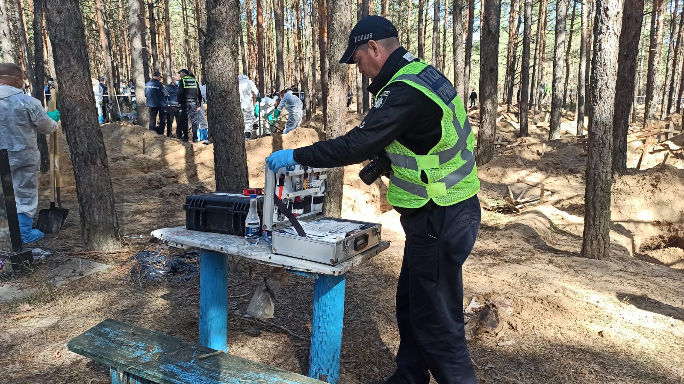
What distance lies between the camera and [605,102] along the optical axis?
536 centimetres

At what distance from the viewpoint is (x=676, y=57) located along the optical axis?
20.0 meters

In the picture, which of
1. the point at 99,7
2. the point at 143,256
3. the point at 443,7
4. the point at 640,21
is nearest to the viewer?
the point at 143,256

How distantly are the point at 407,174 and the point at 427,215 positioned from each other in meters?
0.23

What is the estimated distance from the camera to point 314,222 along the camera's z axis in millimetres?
2764

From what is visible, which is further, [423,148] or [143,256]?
[143,256]

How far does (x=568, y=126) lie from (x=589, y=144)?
16805mm

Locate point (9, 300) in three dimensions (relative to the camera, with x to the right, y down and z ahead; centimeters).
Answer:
(-288, 94, 394)

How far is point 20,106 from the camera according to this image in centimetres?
517

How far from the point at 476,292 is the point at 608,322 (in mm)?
1069

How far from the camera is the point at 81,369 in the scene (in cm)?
296

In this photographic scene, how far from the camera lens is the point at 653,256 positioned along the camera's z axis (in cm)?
701

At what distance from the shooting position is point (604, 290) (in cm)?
443

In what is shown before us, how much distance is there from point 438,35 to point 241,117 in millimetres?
20302

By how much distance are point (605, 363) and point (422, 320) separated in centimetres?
169

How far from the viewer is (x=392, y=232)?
6.72 meters

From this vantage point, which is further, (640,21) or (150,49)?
(150,49)

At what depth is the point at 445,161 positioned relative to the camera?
2.23 metres

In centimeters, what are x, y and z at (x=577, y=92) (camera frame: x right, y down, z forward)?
(1033, -437, 1997)

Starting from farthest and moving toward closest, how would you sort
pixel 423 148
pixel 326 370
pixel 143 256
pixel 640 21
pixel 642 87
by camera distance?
pixel 642 87 > pixel 640 21 > pixel 143 256 > pixel 326 370 > pixel 423 148

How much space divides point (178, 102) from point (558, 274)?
11.8 m

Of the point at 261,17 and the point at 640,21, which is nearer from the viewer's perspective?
the point at 640,21

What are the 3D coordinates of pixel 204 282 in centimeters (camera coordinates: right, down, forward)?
(-89, 59, 295)
